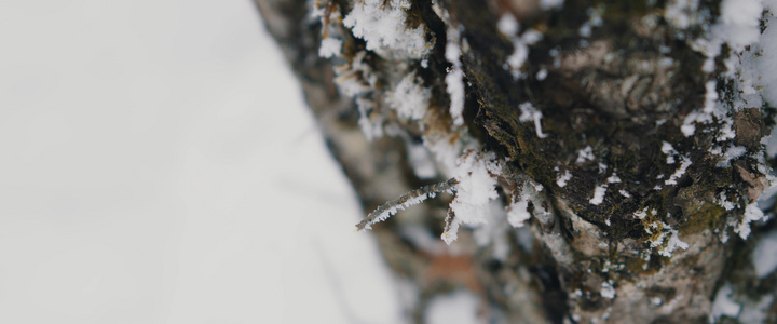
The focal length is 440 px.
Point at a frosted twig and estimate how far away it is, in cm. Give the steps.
Position in the image: (405, 202)
Edge pixels: (356, 225), (455, 179)
Size in pixels = sqrt((455 - 356)^2 + (225 - 179)^2) = 109 px
Physical size ≈ 4.2 cm
Depth = focal length * physical size / size in pixels = 440 * 4.2 / 109 = 17.0 cm
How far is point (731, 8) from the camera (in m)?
0.12
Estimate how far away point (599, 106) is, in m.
0.13
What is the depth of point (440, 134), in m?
0.20
